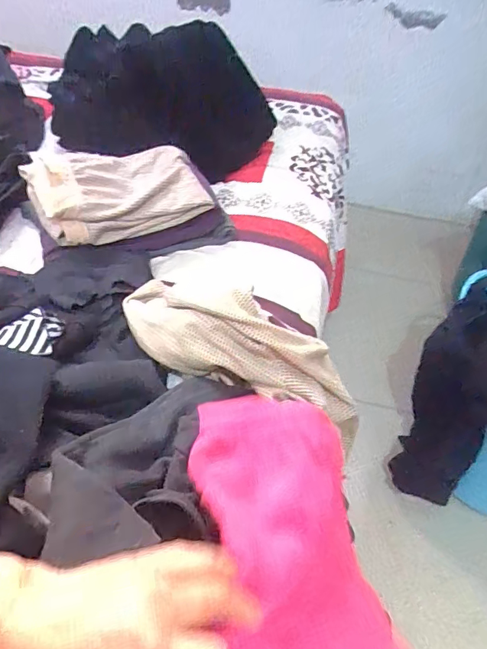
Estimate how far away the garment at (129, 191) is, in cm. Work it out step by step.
Endpoints: (29, 199), (210, 191)
Real size ≈ 32.1 cm
Size in the image = √((210 - 29)² + (199 - 191)²) = 181 px
Focal length ≈ 460 px
Depth = focal length × real size / size in the image = 460 × 32.1 / 181 = 81.6 cm
